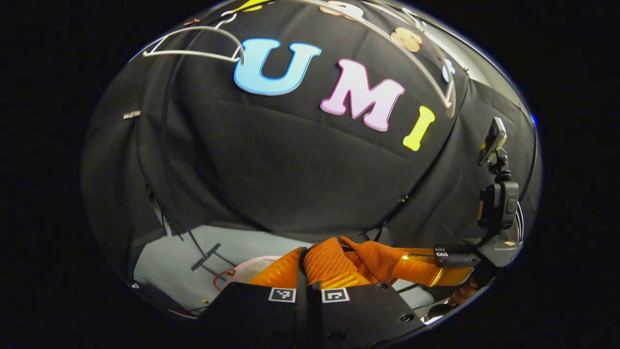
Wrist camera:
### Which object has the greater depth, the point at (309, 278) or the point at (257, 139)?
The point at (257, 139).

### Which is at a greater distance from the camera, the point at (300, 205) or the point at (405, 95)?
The point at (300, 205).

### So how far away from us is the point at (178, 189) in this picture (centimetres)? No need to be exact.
Approximately 67 centimetres.

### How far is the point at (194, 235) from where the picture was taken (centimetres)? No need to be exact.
Approximately 79 centimetres.

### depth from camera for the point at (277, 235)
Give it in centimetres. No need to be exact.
Approximately 106 centimetres.

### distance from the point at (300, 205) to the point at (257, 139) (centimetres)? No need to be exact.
Approximately 48 centimetres.

